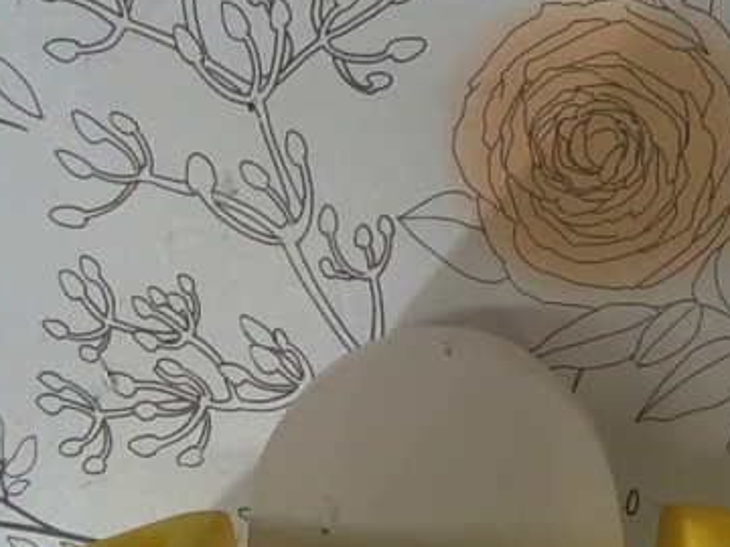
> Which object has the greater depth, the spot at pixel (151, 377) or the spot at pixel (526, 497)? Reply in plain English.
The spot at pixel (151, 377) is more distant.
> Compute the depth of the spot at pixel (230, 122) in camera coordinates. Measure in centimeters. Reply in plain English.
Maybe 10.9 cm.
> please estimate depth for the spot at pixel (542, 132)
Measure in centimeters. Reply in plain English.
Roughly 10.2 cm from the viewpoint.
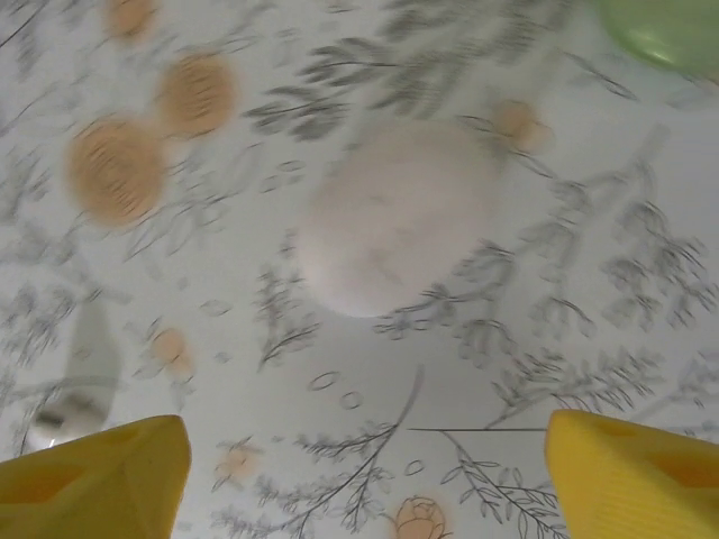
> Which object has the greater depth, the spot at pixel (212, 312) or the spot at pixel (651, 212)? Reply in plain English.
The spot at pixel (212, 312) is more distant.
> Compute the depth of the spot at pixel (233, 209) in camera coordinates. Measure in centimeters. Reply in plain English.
Maybe 14.9 cm.
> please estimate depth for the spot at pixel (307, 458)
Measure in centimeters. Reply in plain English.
Roughly 15.1 cm from the viewpoint.
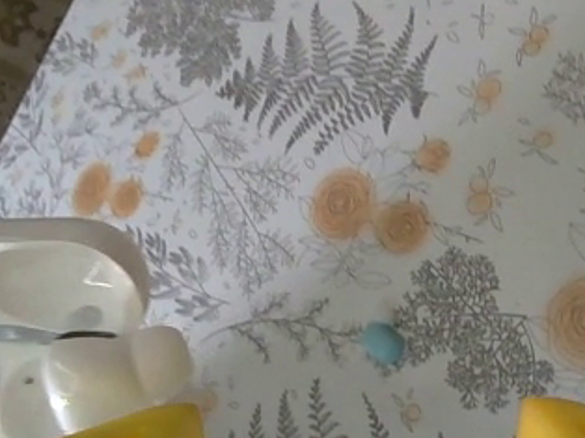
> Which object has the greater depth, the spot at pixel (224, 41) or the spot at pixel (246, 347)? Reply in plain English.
The spot at pixel (224, 41) is more distant.
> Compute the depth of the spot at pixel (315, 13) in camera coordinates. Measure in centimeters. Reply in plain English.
Maybe 45.3 cm.
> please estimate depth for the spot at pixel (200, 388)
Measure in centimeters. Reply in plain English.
Roughly 41.7 cm from the viewpoint.
